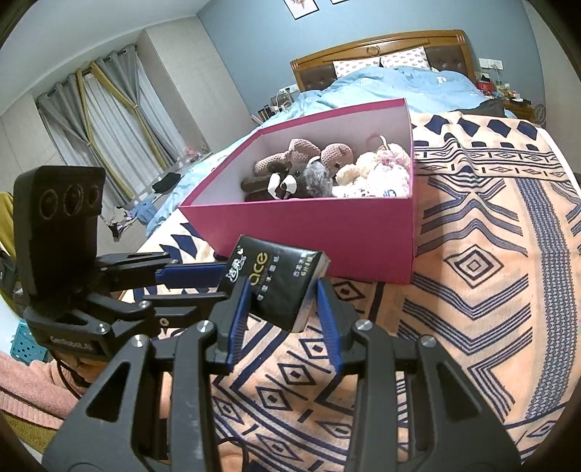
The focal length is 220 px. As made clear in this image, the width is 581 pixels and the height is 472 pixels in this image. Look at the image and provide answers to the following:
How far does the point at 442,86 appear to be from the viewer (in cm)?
87.7

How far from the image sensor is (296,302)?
0.364 feet

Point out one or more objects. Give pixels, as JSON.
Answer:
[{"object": "peach blanket", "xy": [490, 290]}]

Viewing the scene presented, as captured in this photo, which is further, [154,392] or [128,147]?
[128,147]

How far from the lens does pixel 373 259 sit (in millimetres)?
181

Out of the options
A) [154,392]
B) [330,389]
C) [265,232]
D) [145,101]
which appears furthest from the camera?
[145,101]

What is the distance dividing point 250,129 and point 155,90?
1405mm

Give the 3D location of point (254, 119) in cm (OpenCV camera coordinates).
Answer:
(-35.6, -144.5, 272.0)

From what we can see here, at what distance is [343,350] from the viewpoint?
0.069 m

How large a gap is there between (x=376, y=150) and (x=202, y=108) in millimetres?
2548

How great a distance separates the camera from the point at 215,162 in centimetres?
120.3

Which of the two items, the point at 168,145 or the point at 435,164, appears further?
the point at 168,145

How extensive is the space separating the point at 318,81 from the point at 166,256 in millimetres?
2323

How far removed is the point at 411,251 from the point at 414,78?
154.3 cm

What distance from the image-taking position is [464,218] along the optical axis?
19.4cm

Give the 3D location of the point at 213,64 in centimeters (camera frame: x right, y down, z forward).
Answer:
(-86.9, -207.8, 219.5)

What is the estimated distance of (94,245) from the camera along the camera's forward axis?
0.134m

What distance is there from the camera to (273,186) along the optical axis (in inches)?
14.22
